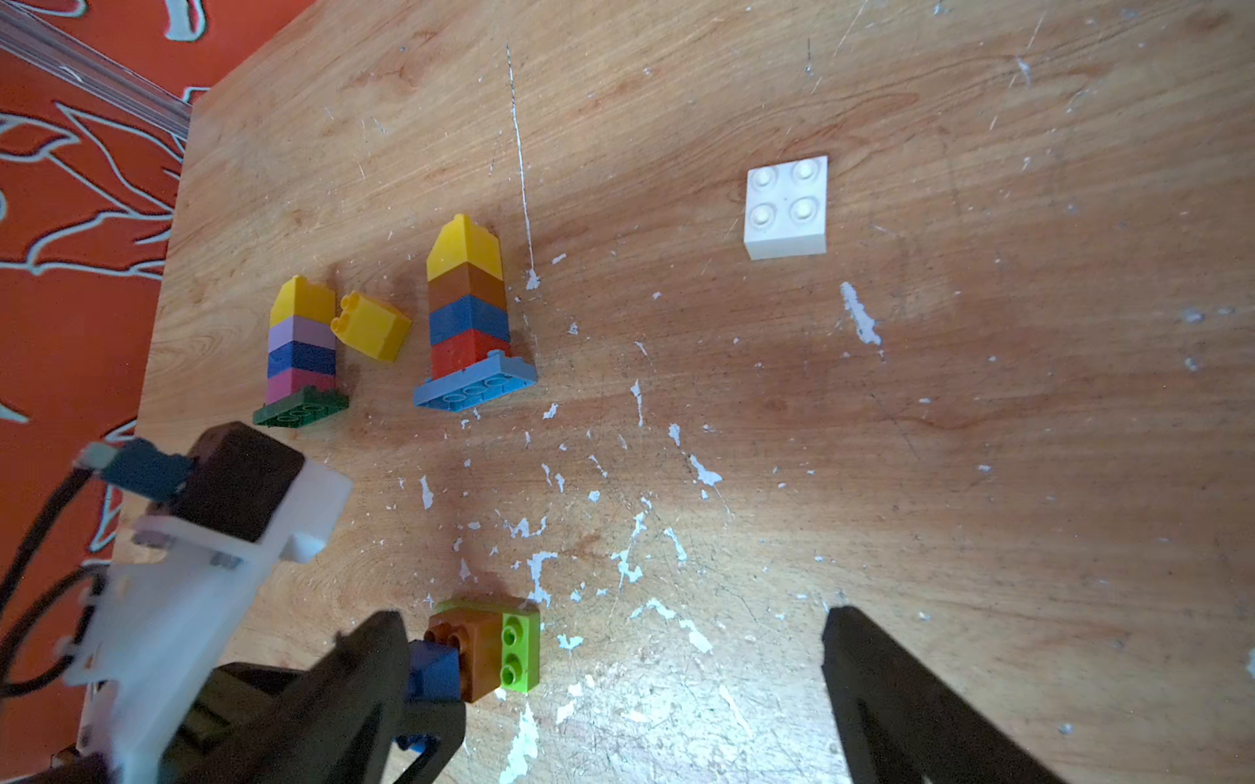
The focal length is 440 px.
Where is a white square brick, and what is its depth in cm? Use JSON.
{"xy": [786, 189], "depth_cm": 18.6}
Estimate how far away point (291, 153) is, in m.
0.447
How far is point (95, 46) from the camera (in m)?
0.551
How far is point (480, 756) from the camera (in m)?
0.229
